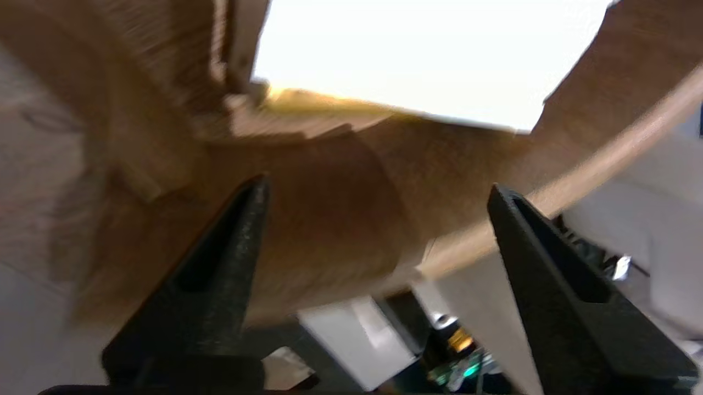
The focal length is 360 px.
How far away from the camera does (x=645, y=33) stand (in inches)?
6.52

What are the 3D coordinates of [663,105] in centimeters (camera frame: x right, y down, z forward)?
(13.2, -4.0, 15.0)

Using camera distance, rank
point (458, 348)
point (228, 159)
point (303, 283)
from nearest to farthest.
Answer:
1. point (303, 283)
2. point (228, 159)
3. point (458, 348)

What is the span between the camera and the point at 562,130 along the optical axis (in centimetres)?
17.3

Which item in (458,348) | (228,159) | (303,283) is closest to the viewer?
(303,283)

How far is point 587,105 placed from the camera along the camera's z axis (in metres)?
0.171

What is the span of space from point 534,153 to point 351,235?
0.098 meters

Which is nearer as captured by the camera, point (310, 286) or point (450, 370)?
point (310, 286)

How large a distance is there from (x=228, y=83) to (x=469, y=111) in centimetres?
11.9

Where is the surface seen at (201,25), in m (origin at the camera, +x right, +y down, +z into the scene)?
(-0.069, -0.081, 0.165)

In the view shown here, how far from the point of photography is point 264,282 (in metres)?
0.136

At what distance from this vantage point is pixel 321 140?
214 millimetres

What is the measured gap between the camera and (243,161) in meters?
0.191

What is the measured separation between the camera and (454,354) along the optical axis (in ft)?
1.128

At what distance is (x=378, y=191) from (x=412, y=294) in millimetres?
167

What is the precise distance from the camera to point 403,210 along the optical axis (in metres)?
0.170

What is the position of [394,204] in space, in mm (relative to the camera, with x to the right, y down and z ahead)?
(21, 2, 174)

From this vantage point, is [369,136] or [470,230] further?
[369,136]

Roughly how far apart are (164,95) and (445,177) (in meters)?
0.143

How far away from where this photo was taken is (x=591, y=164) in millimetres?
159

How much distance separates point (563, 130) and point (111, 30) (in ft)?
0.689

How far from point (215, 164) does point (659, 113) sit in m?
0.205
